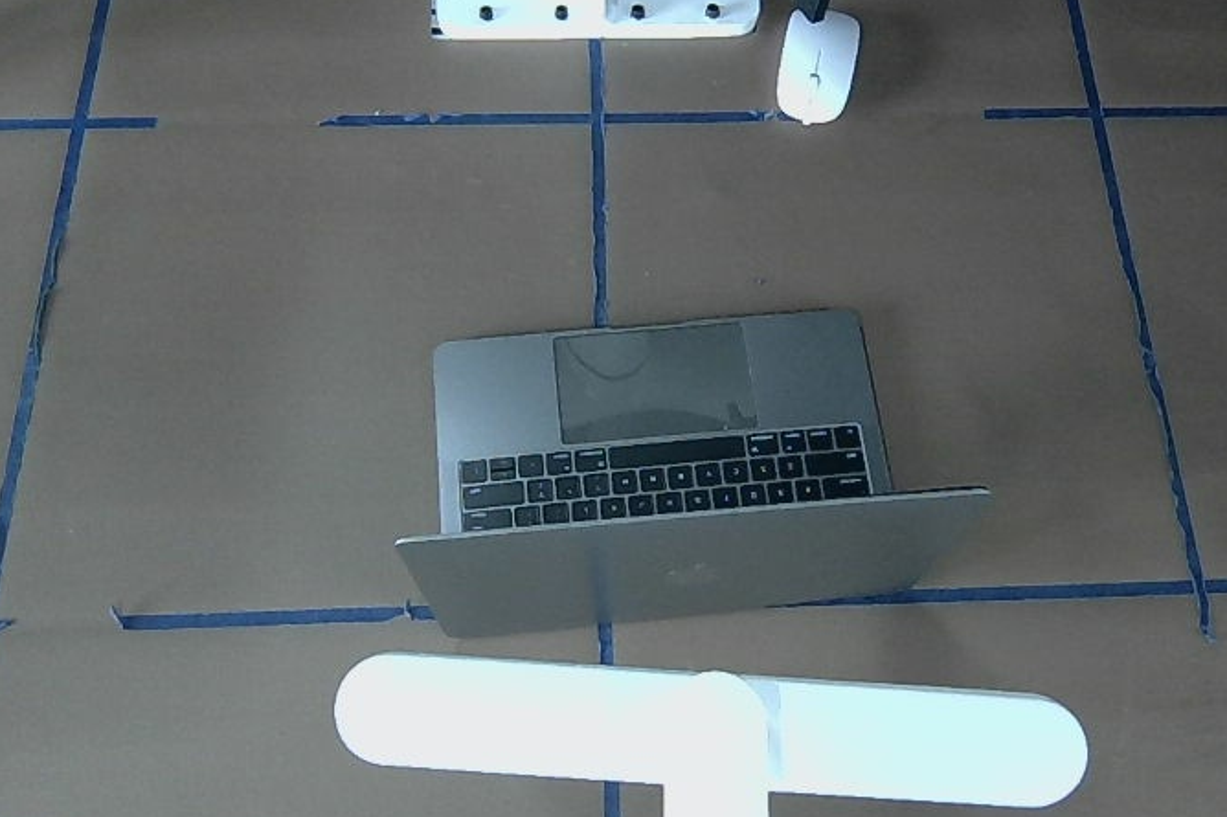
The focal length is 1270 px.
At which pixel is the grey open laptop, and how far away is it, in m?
(540, 500), 0.852 m
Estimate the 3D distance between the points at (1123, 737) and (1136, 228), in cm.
39.5
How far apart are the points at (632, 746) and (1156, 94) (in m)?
0.80
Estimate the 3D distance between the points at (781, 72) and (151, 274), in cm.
50.0
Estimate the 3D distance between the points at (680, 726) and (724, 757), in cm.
1.9
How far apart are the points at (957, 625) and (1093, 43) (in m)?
0.53
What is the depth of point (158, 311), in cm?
91.7
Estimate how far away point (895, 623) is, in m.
0.84
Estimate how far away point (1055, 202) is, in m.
0.98
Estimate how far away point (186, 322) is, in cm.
91.4
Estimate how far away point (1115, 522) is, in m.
0.88
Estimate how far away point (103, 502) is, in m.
0.85
